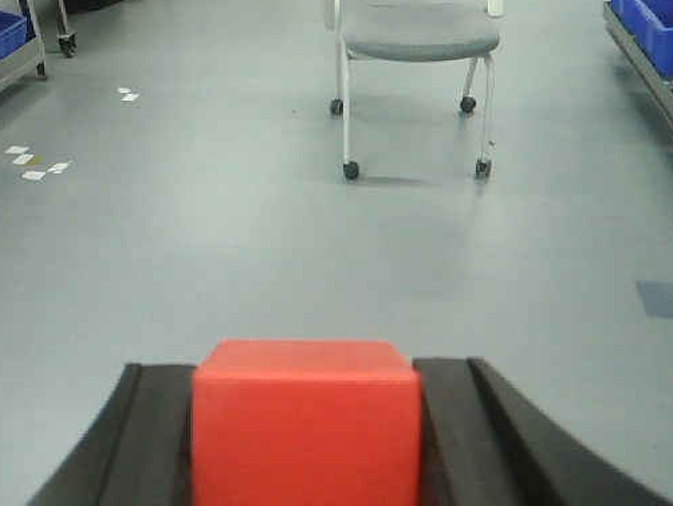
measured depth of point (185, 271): 1.72 m
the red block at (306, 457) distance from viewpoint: 0.10 m
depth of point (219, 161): 2.16 m
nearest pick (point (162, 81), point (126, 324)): point (126, 324)
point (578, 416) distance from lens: 1.35 m
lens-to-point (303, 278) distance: 1.69 m
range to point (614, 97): 2.44 m
